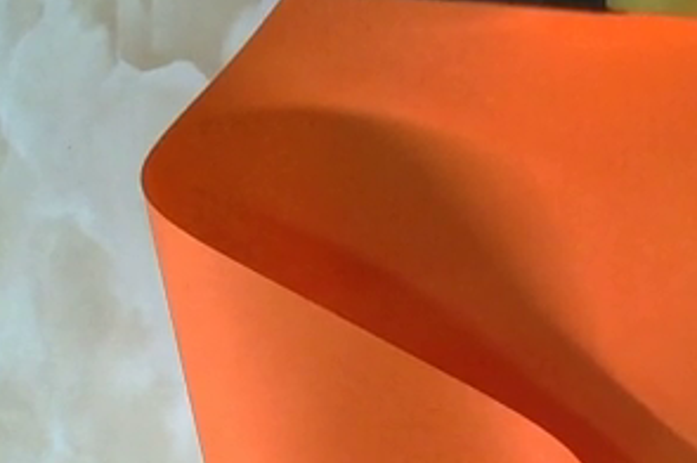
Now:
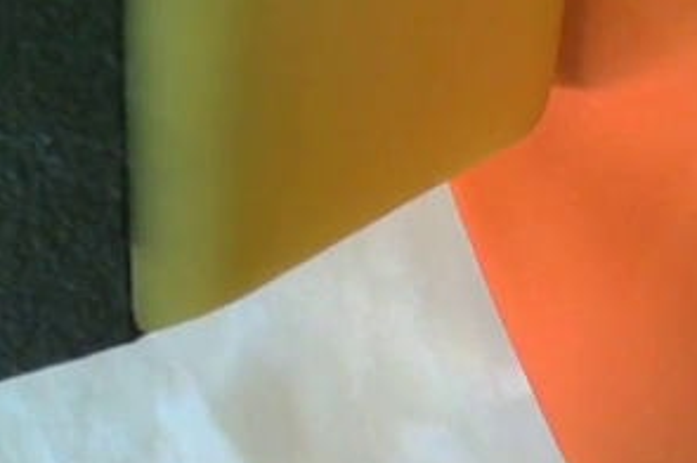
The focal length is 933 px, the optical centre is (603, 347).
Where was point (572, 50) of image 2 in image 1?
moved
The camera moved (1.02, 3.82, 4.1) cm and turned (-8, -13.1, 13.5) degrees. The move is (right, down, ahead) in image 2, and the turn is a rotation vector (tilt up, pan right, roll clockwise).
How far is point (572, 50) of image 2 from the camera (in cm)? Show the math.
Same point in image 1: it moved, so can't triangulate
Depth by eye: about 7.9 cm
